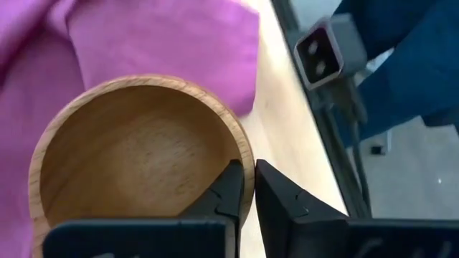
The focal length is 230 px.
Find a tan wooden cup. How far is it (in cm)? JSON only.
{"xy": [139, 144], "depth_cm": 13.0}
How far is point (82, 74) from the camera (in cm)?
16.0
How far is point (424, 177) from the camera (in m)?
1.305
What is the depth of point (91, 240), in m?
0.035
